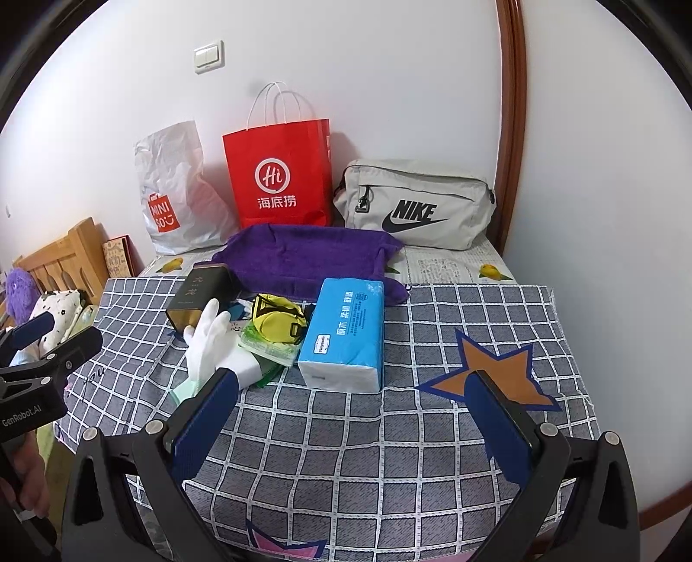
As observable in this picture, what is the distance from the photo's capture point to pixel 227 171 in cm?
63.6

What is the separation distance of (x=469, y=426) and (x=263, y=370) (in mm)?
258

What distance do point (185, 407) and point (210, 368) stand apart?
0.790ft

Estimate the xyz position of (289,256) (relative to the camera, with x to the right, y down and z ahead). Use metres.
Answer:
(-0.131, -0.080, 0.551)

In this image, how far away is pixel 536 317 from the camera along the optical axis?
383 mm

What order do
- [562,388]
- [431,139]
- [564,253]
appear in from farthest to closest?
[431,139]
[564,253]
[562,388]

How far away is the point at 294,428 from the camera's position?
27.0cm

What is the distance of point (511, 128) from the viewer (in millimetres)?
519

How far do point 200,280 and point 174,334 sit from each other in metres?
0.104

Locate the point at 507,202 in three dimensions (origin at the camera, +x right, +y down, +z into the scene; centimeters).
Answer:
(45.4, -26.6, 64.7)

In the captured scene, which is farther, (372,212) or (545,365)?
(372,212)

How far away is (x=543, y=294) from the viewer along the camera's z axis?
1.322 feet

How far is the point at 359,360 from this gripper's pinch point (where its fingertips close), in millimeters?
153

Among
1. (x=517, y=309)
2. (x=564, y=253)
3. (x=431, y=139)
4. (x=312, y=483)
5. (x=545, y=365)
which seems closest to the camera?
(x=312, y=483)

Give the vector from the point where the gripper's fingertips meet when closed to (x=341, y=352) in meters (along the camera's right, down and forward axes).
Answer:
(-0.012, 0.027, 0.156)

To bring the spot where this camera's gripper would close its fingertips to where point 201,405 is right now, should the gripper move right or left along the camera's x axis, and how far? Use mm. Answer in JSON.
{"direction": "left", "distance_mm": 53}

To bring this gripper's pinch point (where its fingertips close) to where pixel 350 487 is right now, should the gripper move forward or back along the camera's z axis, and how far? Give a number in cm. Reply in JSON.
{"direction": "forward", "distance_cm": 7.4}

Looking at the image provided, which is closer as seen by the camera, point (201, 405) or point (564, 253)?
point (201, 405)

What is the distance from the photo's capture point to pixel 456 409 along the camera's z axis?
266 mm

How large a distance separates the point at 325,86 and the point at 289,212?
34.4 cm

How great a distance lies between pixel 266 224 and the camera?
0.606 meters

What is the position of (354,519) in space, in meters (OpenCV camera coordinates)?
(0.003, 0.211, 0.183)

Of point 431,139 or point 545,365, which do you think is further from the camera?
point 431,139

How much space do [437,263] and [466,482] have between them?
16.22 inches

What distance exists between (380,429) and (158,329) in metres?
0.407

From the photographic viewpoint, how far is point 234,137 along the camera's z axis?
48.4 centimetres

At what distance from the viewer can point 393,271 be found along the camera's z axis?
0.507 metres
